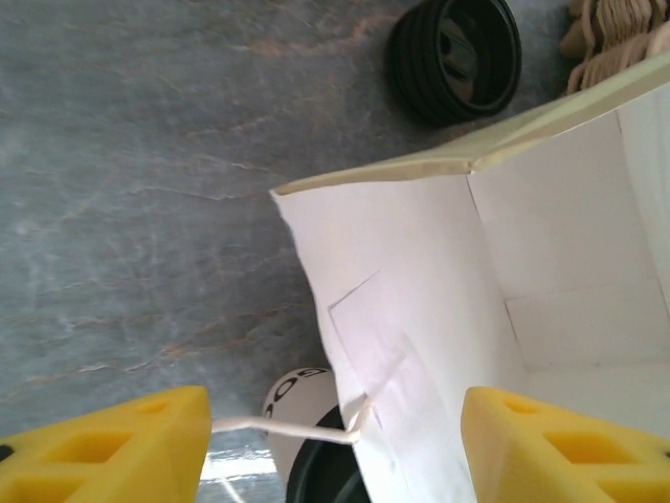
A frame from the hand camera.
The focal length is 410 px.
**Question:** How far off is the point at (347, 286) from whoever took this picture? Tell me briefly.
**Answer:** Estimated at 14.3 centimetres.

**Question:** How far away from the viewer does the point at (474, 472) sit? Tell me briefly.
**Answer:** Around 8.7 centimetres.

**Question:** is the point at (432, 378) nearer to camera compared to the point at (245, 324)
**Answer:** Yes.

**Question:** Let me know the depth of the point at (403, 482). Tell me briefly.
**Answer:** It's roughly 14.1 centimetres from the lens.

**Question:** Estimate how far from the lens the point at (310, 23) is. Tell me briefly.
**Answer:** About 29.4 centimetres.

